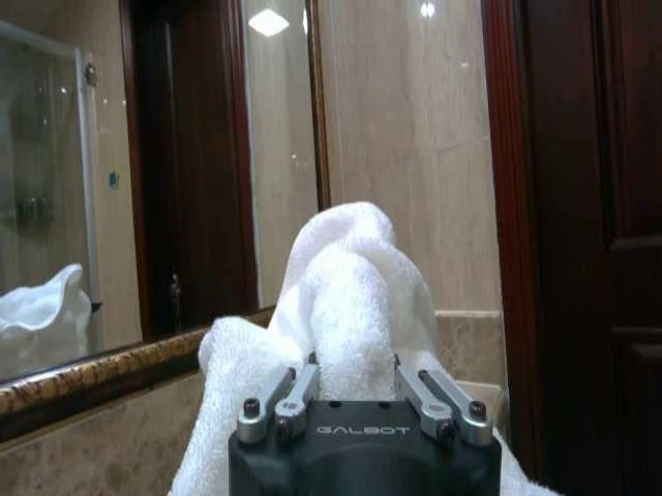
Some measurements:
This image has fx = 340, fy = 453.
the towel at (352,300) depth = 20.8 centimeters
depth to the surface at (544,102) = 75.4 centimeters
the surface at (504,105) z-depth = 69.4 centimeters
the surface at (581,212) depth = 72.3 centimeters
estimated depth of the surface at (171,185) = 151.5 centimeters
depth to the surface at (251,83) = 112.9 centimeters
